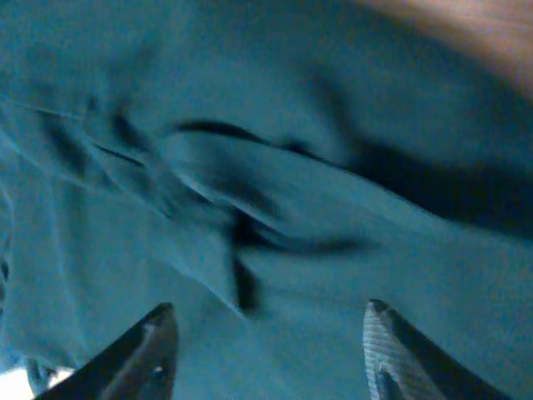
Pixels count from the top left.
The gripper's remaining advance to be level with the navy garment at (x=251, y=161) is 4 inches.
